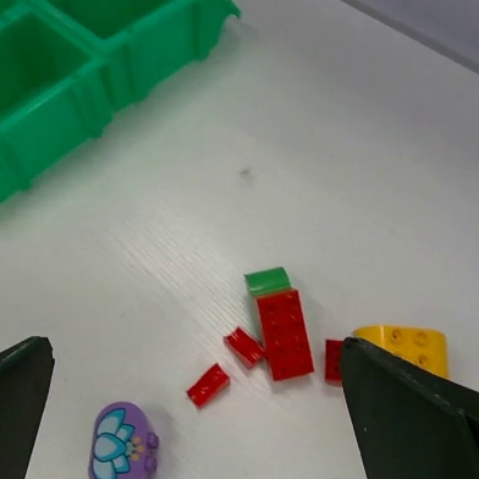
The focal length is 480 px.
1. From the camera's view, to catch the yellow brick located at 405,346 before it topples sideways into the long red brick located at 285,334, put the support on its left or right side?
left
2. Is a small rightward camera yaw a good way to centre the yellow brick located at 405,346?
yes
